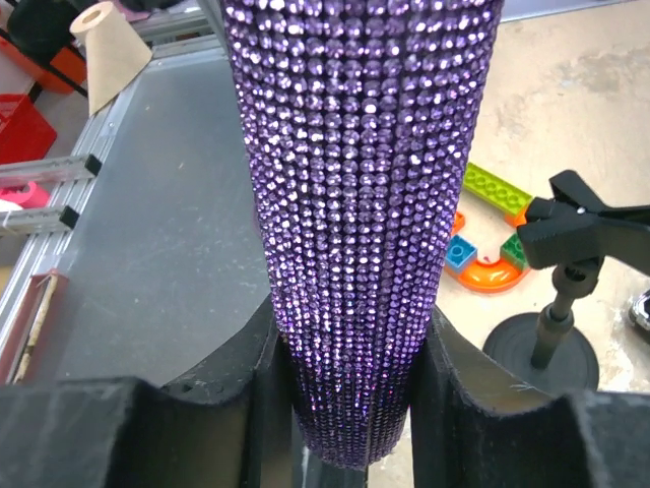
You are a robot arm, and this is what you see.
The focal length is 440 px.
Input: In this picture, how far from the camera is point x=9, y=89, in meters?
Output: approximately 2.499 meters
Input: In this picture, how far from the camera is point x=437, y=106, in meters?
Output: approximately 0.060 meters
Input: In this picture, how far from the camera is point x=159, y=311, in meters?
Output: approximately 0.600 meters
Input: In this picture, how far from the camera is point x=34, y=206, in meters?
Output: approximately 0.787 meters
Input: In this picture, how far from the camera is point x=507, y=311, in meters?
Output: approximately 0.463 meters
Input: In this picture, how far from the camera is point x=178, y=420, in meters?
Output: approximately 0.033 meters
